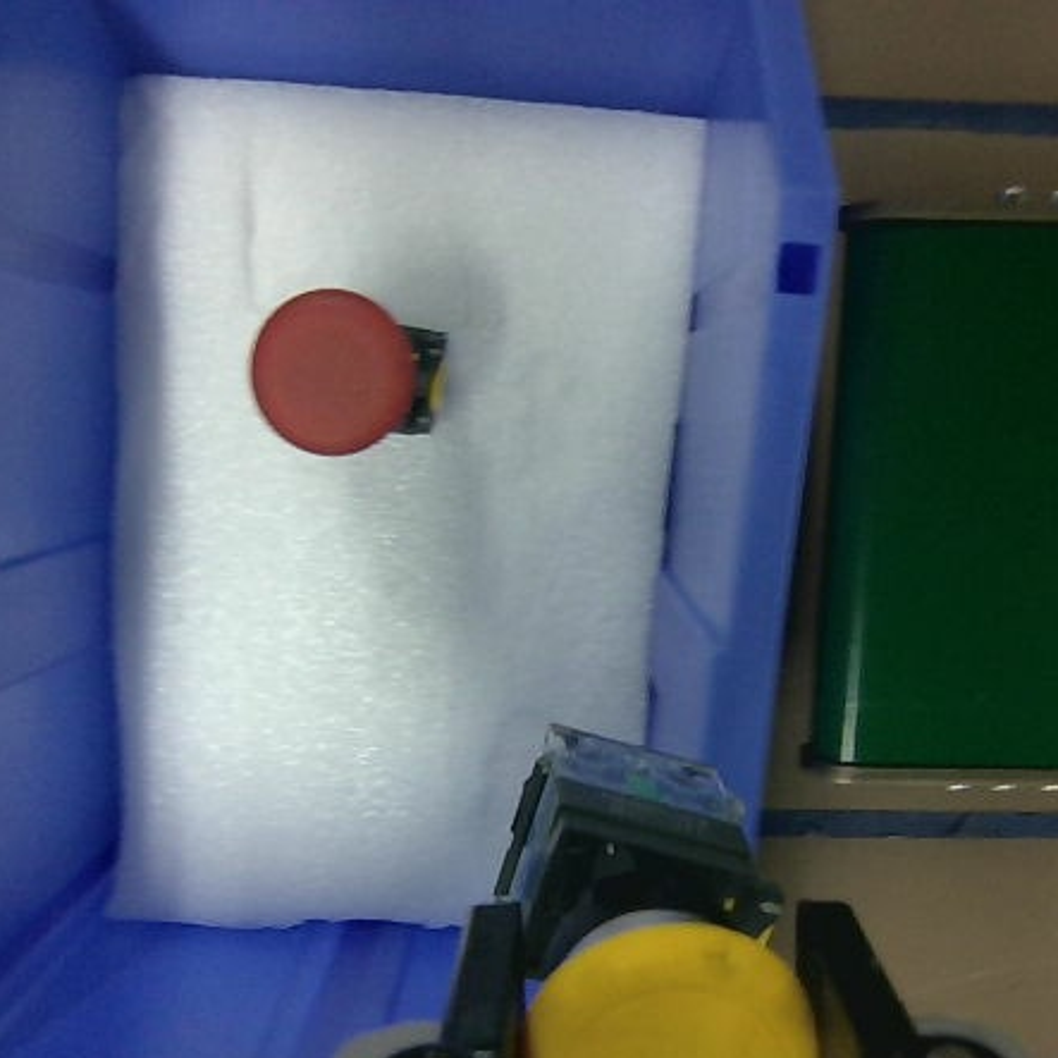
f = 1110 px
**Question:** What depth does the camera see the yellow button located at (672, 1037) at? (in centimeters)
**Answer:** 13.2 cm or so.

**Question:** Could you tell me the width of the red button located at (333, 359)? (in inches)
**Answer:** Something like 1.6 in.

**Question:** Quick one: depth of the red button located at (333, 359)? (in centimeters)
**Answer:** It's roughly 27.8 cm from the lens.

